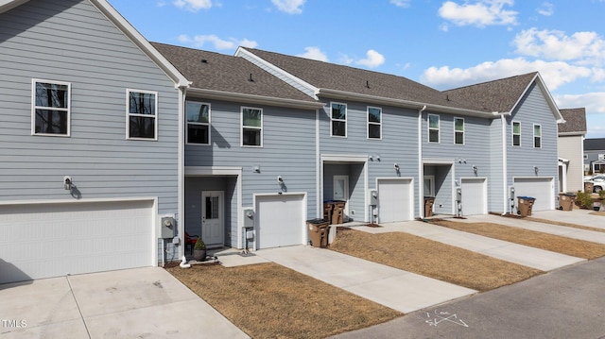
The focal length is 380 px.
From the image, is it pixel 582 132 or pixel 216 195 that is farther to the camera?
pixel 582 132

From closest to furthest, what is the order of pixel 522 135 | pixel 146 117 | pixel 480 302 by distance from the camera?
pixel 480 302
pixel 146 117
pixel 522 135

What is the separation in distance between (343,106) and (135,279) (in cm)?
1094

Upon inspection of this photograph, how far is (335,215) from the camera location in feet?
56.4

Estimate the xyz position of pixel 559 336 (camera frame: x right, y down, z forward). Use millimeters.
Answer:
(4835, 3152, 7219)

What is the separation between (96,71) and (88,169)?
2822mm

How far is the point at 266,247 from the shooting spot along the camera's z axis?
14.7 metres

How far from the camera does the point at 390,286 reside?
1012 cm

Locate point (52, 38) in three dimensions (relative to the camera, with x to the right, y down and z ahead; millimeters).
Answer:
(-6786, -3566, 10398)

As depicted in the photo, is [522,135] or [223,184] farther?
[522,135]

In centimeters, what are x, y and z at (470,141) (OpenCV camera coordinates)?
(968, -164, 2211)

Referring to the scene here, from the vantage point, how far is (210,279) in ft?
34.4

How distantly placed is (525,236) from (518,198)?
7.15 meters

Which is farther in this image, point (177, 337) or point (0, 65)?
point (0, 65)

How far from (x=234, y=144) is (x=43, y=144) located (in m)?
5.91

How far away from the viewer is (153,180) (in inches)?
461

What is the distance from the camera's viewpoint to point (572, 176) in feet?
110

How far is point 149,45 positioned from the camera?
11.4 meters

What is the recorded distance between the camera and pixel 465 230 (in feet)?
57.0

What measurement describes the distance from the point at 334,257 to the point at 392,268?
87.7 inches

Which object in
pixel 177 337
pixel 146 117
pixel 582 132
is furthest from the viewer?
pixel 582 132

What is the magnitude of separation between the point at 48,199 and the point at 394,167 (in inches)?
558

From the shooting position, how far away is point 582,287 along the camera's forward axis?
405 inches
